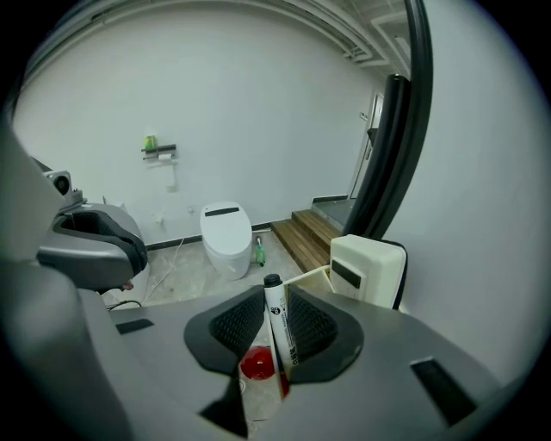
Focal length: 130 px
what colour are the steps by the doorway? Brown, wood-look
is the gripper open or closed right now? It's partly closed, with the jaws gripping something between them.
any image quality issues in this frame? It has strong fisheye distortion with dark vignetted corners, and it's a bit soft.
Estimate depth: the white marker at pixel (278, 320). Estimated at 0.10m.
